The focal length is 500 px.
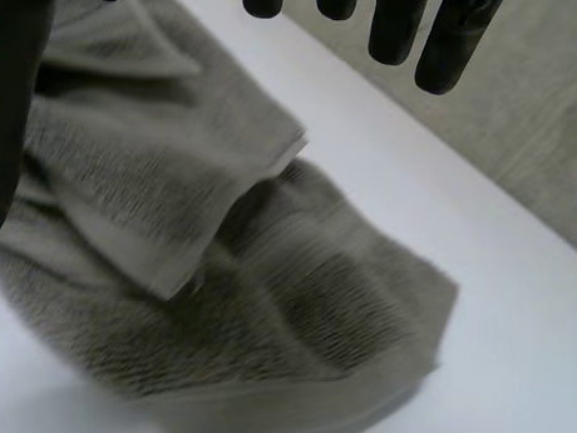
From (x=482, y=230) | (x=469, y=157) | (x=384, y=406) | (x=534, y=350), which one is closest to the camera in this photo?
(x=384, y=406)

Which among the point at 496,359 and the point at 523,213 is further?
the point at 523,213

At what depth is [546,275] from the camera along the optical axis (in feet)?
1.644

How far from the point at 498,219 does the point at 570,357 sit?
18.5 cm

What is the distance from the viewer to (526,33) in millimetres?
603

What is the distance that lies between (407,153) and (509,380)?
0.309 metres

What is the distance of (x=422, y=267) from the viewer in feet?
1.205

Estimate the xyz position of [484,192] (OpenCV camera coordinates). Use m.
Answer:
(0.229, -0.029, 0.602)

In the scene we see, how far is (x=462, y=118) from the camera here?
0.666 metres

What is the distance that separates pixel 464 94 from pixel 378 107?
0.361 ft

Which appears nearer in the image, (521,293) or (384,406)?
(384,406)

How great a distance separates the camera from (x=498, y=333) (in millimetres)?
383

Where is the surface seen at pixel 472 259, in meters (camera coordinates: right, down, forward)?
(0.162, 0.038, 0.458)

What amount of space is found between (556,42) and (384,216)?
0.327 meters

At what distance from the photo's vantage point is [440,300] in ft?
1.157

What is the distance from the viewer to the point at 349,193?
0.451 meters

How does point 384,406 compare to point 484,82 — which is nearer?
point 384,406

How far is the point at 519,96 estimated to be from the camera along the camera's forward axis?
2.021ft

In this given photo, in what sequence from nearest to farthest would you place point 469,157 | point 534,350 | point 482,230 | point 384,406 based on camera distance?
point 384,406, point 534,350, point 482,230, point 469,157

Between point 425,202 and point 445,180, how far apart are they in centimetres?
8.9

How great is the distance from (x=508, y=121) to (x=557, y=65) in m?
0.079

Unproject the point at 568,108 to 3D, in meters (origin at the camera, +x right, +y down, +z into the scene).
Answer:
(0.315, -0.123, 0.582)

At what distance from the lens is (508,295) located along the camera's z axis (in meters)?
0.434
